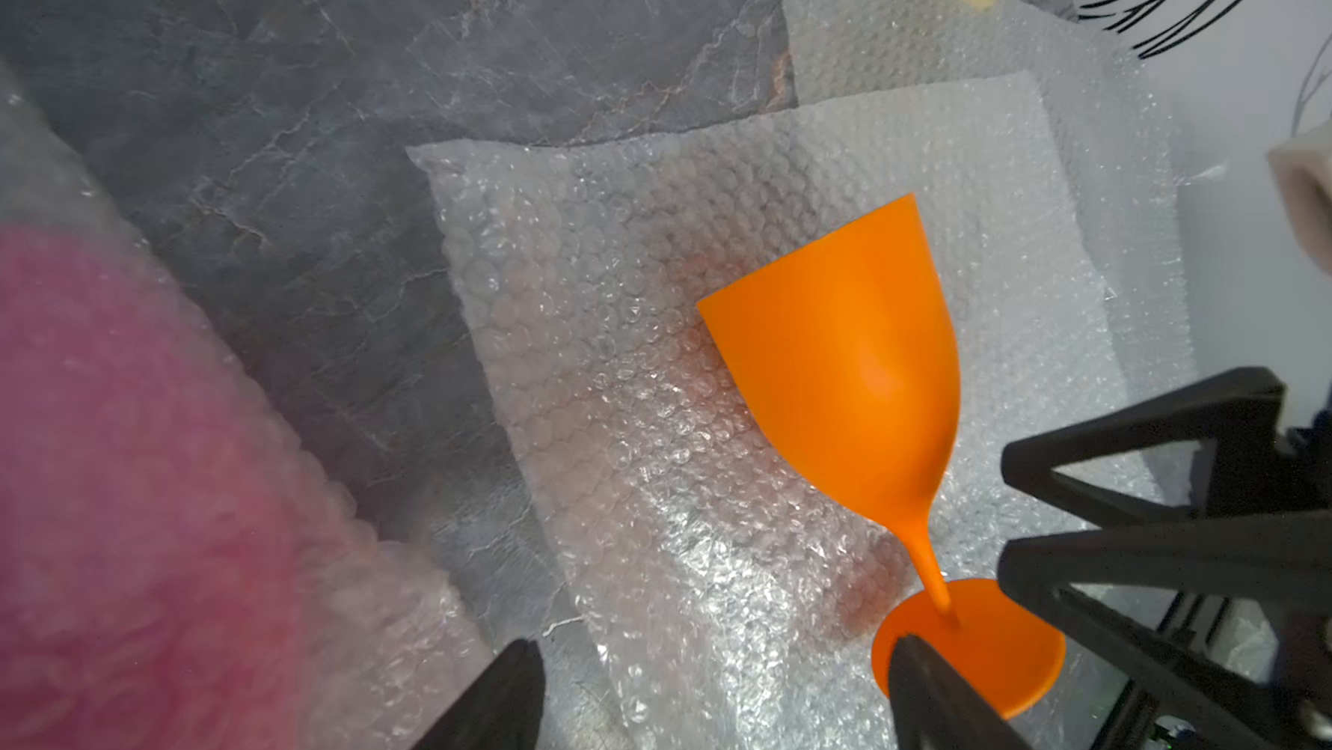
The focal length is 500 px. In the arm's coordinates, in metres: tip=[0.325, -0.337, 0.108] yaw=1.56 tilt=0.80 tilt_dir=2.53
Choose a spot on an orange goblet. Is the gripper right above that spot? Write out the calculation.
Orange goblet: at (847, 365)
Where the gripper would land: (581, 570)
Gap right in the image ≈ 0.059 m
Gap up in the image ≈ 0.062 m
Image right, in the arm's axes = (cos(yaw), sin(yaw)) = (cos(1.56), sin(1.56)) = (0.011, 1.000)
Image up, in the arm's axes = (-sin(yaw), cos(yaw)) = (-1.000, 0.011)
Move = gap right * image right + gap up * image up = 0.059 * (0.011, 1.000) + 0.062 * (-1.000, 0.011) = (-0.061, 0.060) m
New position = tip + move = (0.325, -0.337) + (-0.061, 0.060) = (0.264, -0.277) m
Length of the move = sqrt((-0.061)^2 + 0.060^2) = 0.086 m
Lined up (within 0.02 m)? 0.086 >= 0.02, so no
